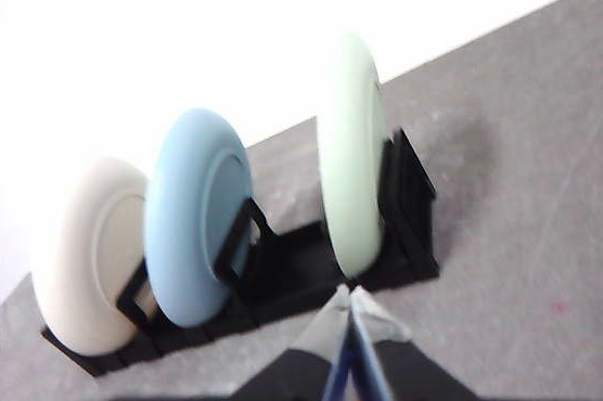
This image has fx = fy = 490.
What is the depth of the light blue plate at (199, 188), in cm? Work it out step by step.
Physical span: about 18.3 cm
Opposite edges: (170, 320), (216, 115)
Span in pixels = sqrt((216 - 170)^2 + (320 - 115)^2) = 210 px
Depth = focal length * physical span / span in pixels = 490 * 18.3 / 210 = 42.7 cm
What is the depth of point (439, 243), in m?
0.420
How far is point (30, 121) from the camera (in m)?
0.932
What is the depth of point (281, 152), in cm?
76.8
